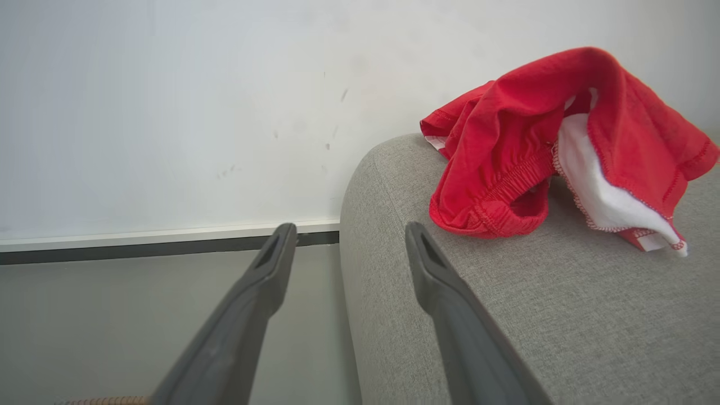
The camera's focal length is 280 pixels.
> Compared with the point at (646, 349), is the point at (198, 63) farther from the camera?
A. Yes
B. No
A.
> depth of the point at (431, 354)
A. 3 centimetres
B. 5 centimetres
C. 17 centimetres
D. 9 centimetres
C.
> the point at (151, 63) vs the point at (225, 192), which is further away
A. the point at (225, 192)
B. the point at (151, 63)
A.
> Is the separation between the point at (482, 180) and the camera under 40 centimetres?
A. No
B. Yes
B.
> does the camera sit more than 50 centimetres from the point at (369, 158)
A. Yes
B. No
B.
